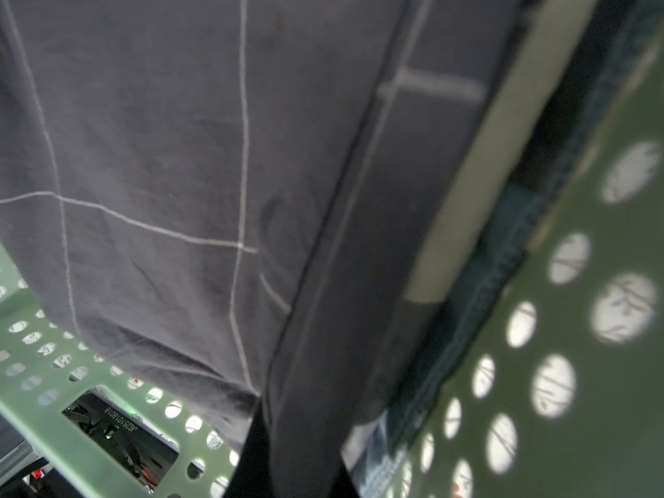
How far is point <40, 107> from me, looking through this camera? Its depth is about 66 millimetres.
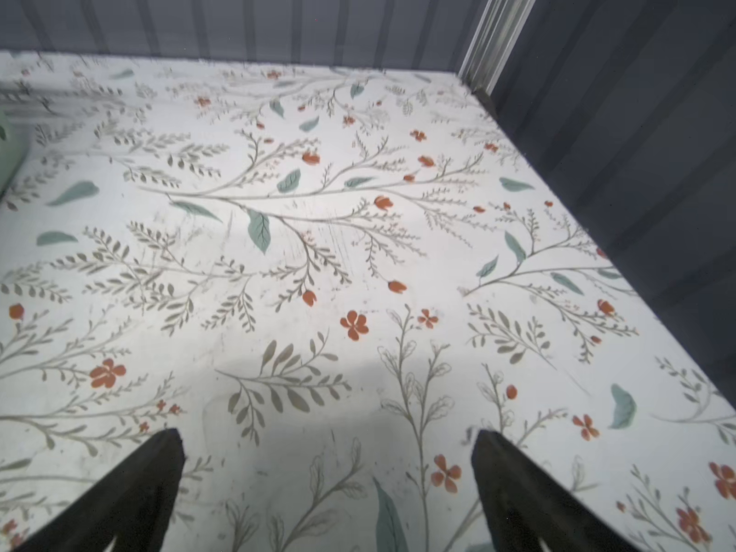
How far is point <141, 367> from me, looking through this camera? Its depth is about 149 millimetres.
